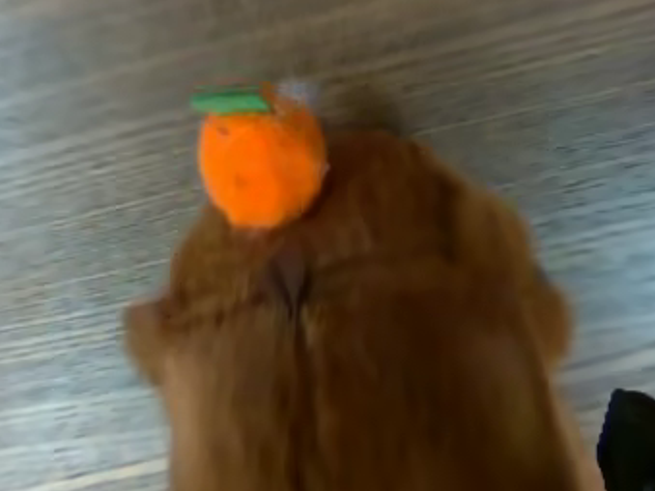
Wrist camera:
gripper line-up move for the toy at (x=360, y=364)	right: 9 mm, up: 12 mm
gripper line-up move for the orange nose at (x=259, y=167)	left: 5 mm, up: 34 mm
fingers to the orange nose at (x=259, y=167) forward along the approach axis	16 mm
